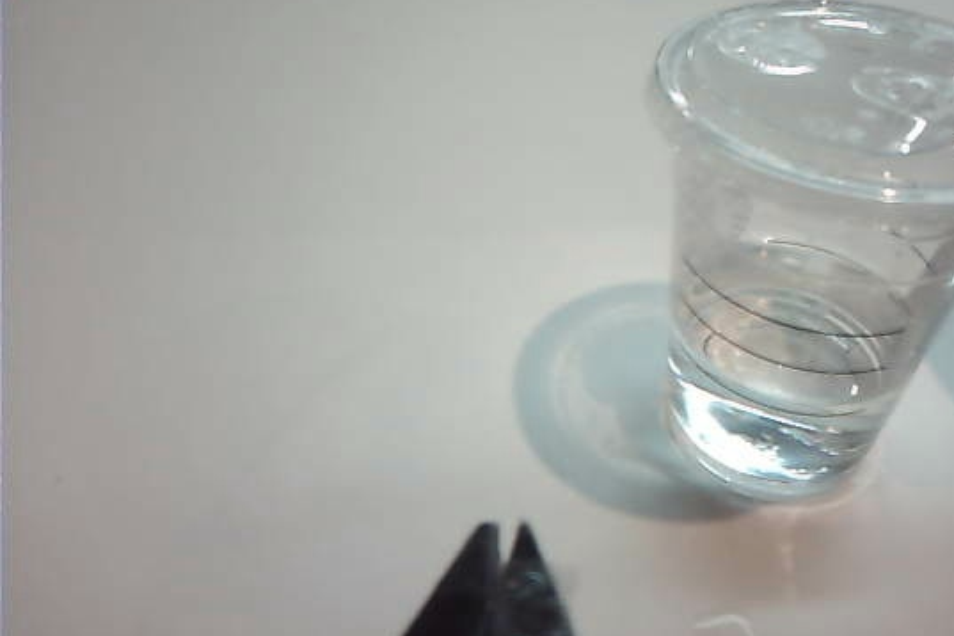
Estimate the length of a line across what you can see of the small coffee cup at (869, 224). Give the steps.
True size ~ 12.0 cm
Opposite edges: (857, 5), (882, 429)
Apparent size = sqrt((882 - 857)**2 + (429 - 5)**2) = 425 px
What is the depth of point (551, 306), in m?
0.305
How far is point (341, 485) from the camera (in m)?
0.241
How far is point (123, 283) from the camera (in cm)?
30.5
